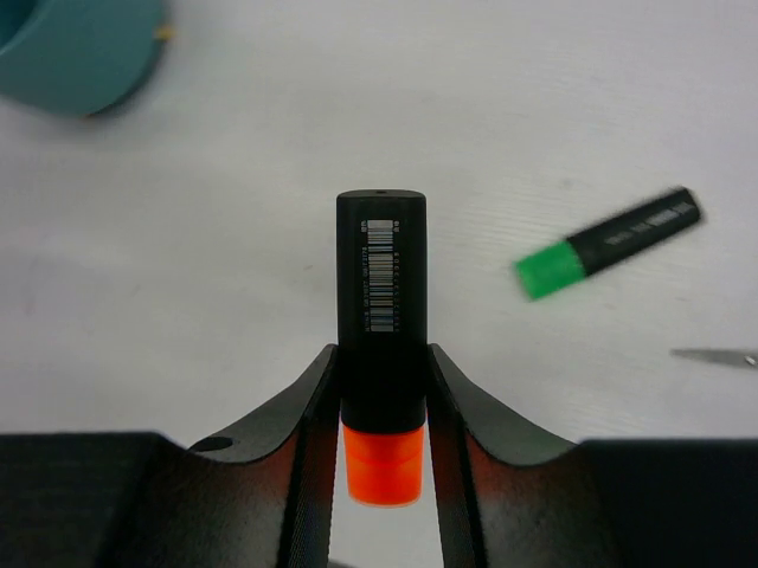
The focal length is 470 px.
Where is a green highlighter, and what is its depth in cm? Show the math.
Position in the image: (585, 253)
Edges: (521, 283), (697, 201)
Apparent size = sqrt((697 - 521)^2 + (283 - 201)^2) = 194 px
Actual size ≈ 10.5 cm
Depth = focal length * actual size / apparent size = 470 * 10.5 / 194 = 25.4 cm
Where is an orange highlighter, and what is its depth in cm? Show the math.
Position in the image: (383, 366)
Edges: (381, 189), (381, 505)
Apparent size = 505 - 189 = 316 px
Actual size ≈ 9.6 cm
Depth = focal length * actual size / apparent size = 470 * 9.6 / 316 = 14.3 cm
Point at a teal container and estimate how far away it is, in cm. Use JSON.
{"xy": [75, 56], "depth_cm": 27.5}
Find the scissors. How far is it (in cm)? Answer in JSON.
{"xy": [732, 357], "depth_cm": 25.8}
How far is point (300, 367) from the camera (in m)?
0.31
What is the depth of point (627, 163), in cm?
27.2
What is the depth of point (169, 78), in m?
0.34
